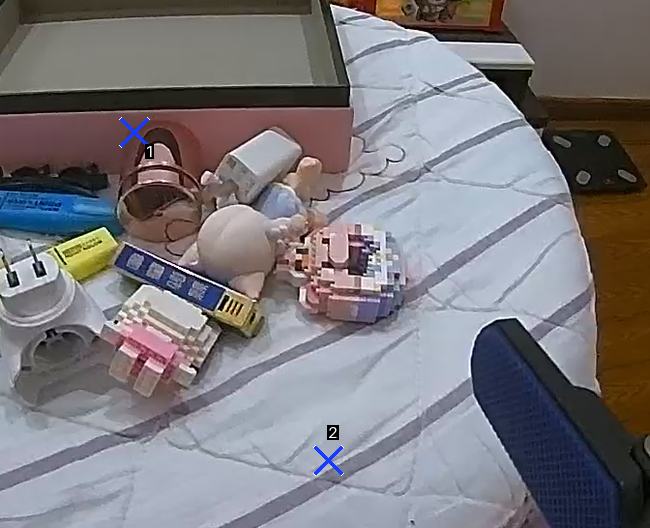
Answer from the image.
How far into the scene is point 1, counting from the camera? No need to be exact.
32 cm
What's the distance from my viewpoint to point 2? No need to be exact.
24 cm
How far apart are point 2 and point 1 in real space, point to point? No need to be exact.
21 cm
